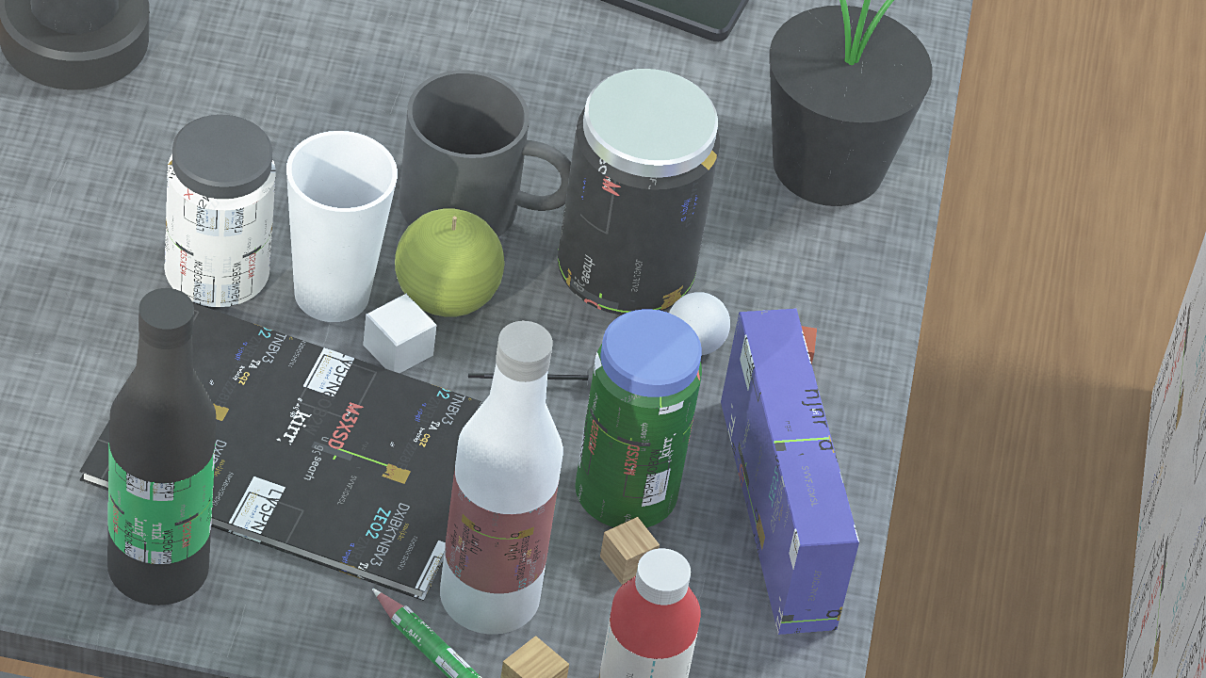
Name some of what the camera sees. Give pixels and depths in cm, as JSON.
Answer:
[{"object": "cup", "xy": [337, 220], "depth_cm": 231.2}]

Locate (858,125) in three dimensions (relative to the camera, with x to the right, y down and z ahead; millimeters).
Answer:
(163, -136, 2430)

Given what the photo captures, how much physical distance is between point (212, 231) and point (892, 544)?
1028 mm

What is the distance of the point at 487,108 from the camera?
2.457 meters

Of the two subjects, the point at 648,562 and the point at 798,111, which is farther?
the point at 798,111

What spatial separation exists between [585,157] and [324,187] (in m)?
0.167

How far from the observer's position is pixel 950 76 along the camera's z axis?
260.1 cm

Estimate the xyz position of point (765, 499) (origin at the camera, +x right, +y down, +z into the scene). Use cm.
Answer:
(9.7, 9.6, 228.4)

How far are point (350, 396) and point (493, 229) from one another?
170 mm

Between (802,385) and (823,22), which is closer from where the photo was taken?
(802,385)

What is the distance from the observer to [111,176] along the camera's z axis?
2458 mm

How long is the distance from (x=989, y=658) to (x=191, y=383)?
1180mm

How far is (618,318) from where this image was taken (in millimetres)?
2236

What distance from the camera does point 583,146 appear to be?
92.36 inches

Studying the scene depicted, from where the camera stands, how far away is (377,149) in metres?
2.345

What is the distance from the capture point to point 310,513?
2.284 metres

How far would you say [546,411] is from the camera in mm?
2142

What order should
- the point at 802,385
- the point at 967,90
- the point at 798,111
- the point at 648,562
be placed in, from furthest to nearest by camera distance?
the point at 967,90 → the point at 798,111 → the point at 802,385 → the point at 648,562
